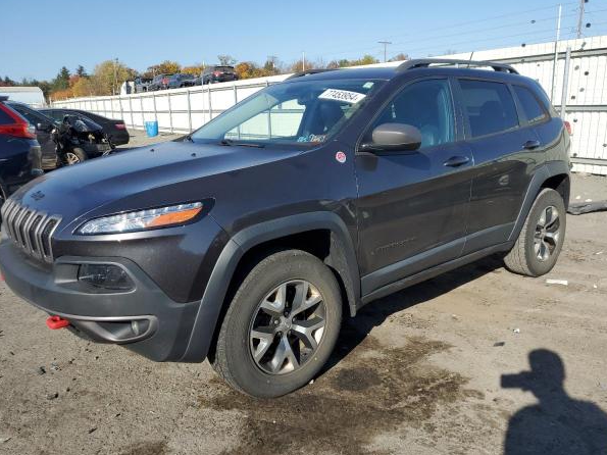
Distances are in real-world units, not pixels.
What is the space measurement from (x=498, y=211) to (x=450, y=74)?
3.77 feet

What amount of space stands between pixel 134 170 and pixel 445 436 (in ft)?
7.14

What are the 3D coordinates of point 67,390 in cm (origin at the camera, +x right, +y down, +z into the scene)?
(-140, 97, 308)

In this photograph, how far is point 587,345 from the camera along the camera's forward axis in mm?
3588

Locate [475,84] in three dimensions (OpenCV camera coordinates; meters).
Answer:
(1.37, -1.14, 4.13)

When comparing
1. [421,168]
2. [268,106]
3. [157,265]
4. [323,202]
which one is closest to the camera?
[157,265]

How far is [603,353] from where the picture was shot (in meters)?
3.46

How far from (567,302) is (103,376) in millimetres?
3671

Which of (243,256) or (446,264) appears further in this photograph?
(446,264)

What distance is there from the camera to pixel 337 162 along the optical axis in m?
3.04

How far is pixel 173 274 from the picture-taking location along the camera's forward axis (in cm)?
243

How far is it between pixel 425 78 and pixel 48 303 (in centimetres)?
281

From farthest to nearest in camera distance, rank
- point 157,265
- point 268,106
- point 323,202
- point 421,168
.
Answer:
point 268,106 > point 421,168 > point 323,202 > point 157,265

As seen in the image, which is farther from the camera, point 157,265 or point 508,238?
point 508,238

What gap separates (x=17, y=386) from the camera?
313 cm

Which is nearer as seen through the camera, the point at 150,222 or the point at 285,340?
the point at 150,222

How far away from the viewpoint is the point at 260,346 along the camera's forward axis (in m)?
2.81

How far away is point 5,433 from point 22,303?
1.99m

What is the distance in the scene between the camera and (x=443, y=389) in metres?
3.05

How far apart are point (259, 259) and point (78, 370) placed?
1516 millimetres

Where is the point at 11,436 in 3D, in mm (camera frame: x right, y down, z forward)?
(-1492, 1067, 2652)

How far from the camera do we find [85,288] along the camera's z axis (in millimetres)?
2466

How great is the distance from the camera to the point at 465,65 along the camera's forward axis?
15.0 ft
